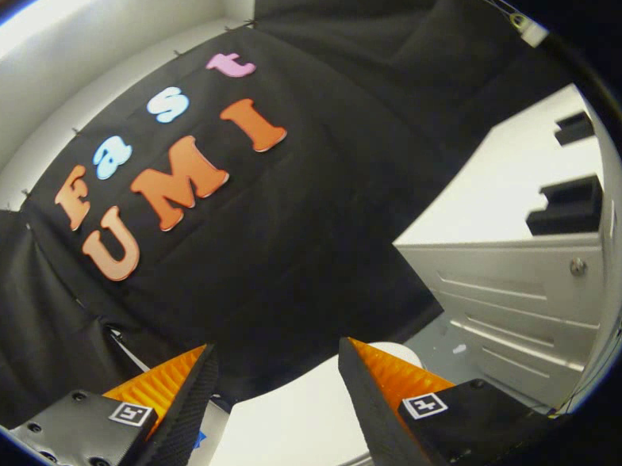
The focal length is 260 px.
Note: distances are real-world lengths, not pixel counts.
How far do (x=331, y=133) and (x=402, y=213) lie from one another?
16.03 inches

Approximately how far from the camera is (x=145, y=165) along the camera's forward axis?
2.660 ft

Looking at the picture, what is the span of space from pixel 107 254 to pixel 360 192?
39.78 inches

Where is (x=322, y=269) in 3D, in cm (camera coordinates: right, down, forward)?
(4.0, 14.0, 87.4)

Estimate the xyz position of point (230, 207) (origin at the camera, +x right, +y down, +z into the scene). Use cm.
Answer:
(-27.1, -10.2, 84.8)

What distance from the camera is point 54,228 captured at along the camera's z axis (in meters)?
0.732

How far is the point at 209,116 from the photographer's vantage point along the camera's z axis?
825mm

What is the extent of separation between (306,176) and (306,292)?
0.450 meters

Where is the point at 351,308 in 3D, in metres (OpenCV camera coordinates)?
(0.154, 0.312, 0.900)

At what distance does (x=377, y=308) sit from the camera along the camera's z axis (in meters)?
0.912

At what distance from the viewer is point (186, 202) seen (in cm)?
83.4

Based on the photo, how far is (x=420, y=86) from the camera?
842 millimetres

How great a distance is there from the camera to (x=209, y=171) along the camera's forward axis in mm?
838

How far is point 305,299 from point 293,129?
26.83 inches

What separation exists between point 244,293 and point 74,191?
914mm

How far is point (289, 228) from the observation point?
2.793ft

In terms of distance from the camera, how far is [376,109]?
85.4cm

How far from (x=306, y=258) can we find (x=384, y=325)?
17.22 inches
